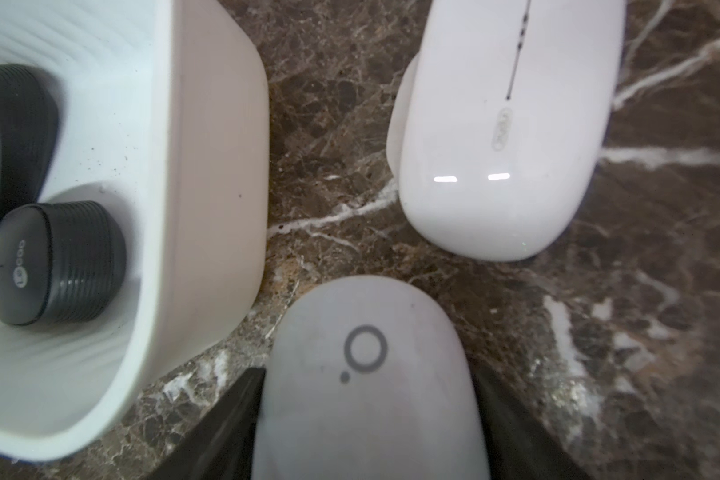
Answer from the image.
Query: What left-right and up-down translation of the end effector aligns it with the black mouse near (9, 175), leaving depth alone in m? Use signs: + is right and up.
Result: (-0.203, 0.031)
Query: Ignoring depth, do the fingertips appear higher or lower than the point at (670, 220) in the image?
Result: lower
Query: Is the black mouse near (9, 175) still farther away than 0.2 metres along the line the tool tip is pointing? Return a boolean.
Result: false
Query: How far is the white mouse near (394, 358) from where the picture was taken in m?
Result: 0.074
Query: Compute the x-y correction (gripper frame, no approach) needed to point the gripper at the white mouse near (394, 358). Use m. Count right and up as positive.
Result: (0.007, 0.025)
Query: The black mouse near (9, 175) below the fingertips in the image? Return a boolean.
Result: false
